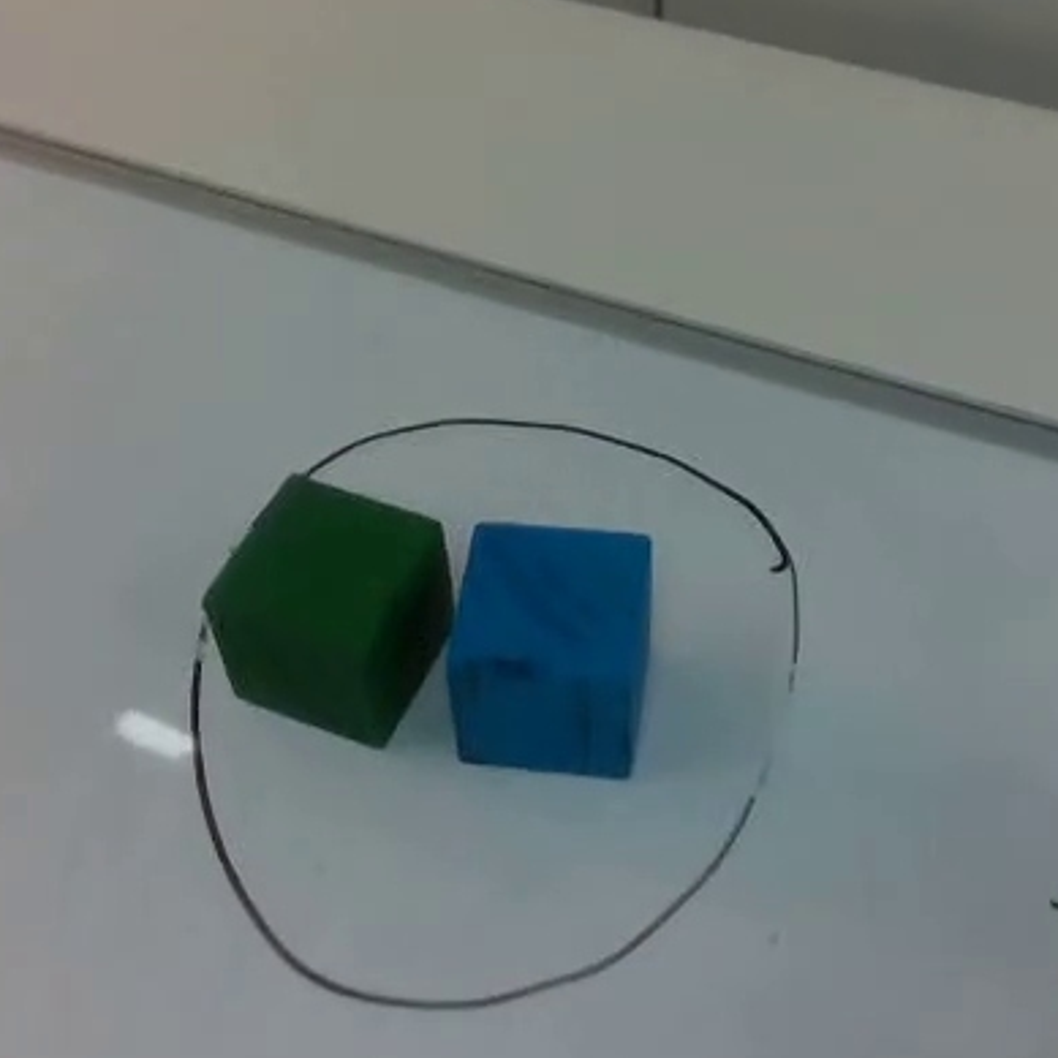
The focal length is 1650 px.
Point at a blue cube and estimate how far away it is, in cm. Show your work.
Location: (550, 632)
Opposite edges: (539, 771), (558, 530)
Apparent span = sqrt((558 - 539)^2 + (771 - 530)^2) = 242 px
Real span: about 6.8 cm
Distance from the camera = focal length * real span / apparent span = 1650 * 6.8 / 242 = 46.4 cm
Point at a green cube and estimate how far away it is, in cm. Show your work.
Location: (327, 605)
Opposite edges: (289, 717), (366, 499)
Apparent span = sqrt((366 - 289)^2 + (717 - 499)^2) = 231 px
Real span: about 6.7 cm
Distance from the camera = focal length * real span / apparent span = 1650 * 6.7 / 231 = 47.9 cm
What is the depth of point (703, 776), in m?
0.47
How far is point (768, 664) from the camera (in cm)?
48.7
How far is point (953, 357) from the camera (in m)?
0.56
